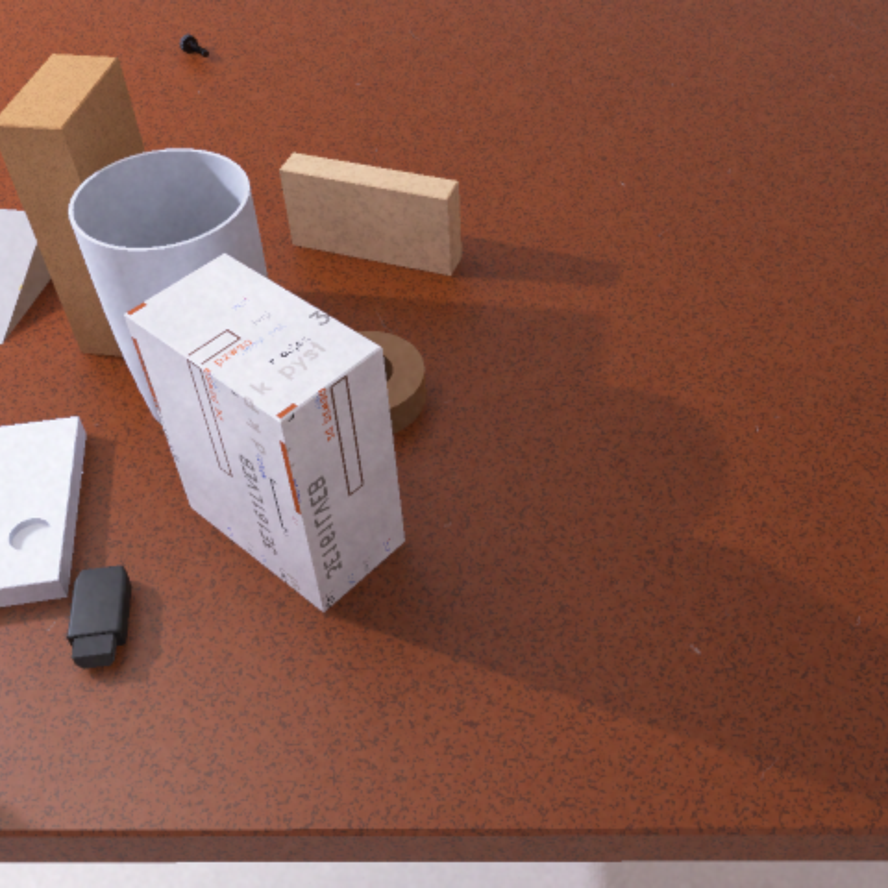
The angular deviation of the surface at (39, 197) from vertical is 0°.
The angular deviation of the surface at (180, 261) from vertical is 0°.
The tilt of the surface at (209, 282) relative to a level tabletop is 0°.
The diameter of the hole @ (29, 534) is 2.0 centimetres.
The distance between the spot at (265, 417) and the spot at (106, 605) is 14.1 centimetres.
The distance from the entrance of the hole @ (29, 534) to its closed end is 0.5 centimetres.
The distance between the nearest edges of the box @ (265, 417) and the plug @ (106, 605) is 4.6 centimetres.
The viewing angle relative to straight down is 43°.
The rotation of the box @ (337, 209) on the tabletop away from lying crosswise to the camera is 20°.
